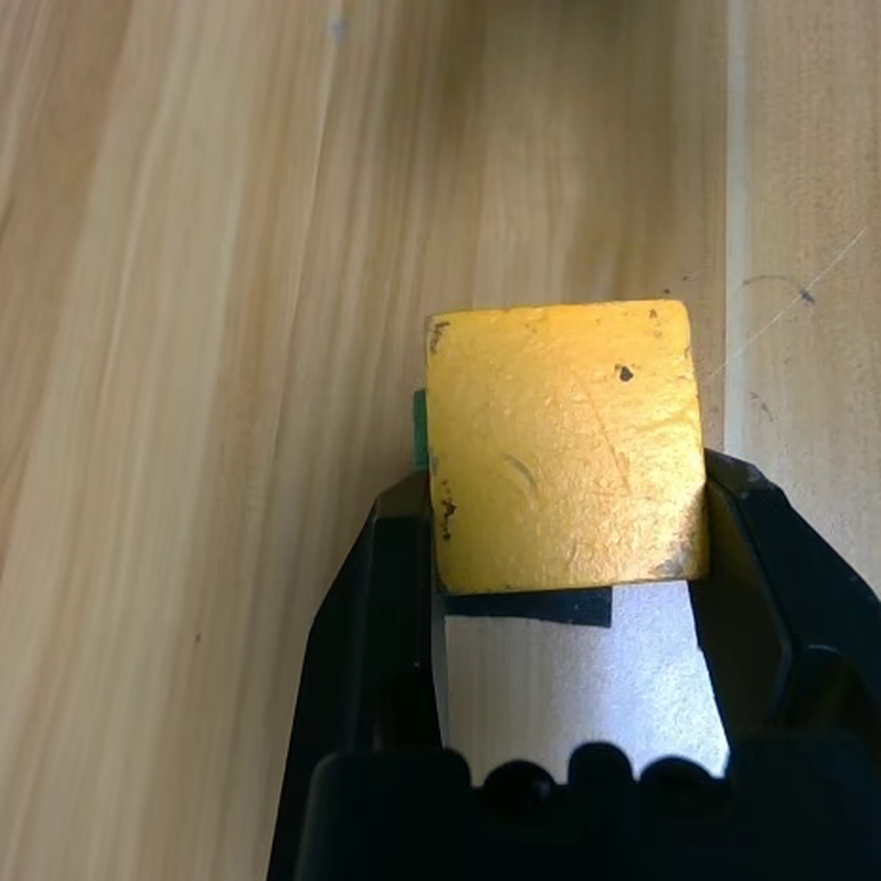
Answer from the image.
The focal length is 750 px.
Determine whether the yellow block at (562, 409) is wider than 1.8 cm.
yes
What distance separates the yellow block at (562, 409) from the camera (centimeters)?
11.0
